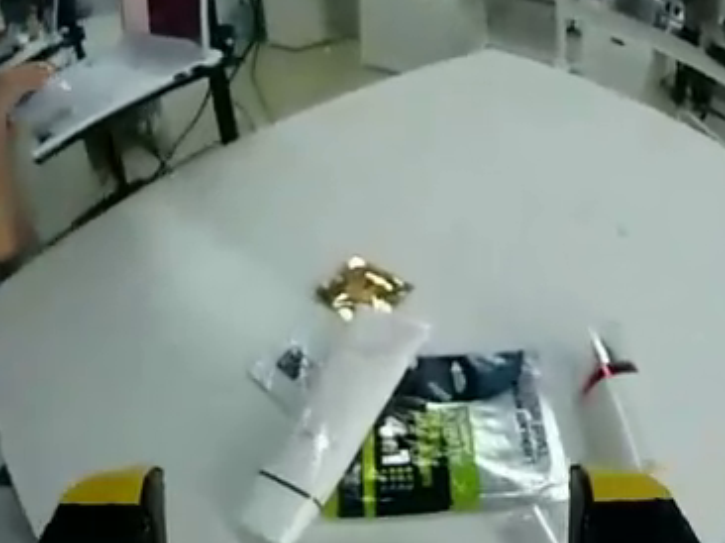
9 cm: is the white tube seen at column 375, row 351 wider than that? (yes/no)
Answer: no
